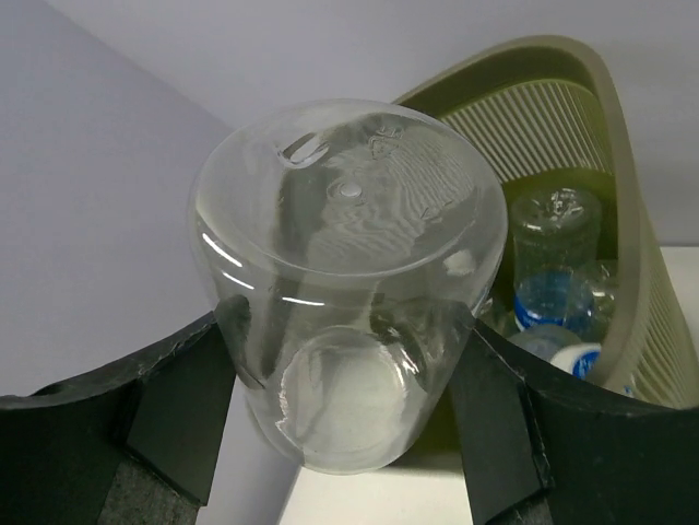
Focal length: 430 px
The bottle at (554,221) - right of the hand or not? Yes
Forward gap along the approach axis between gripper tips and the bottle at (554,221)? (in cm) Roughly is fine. 14 cm
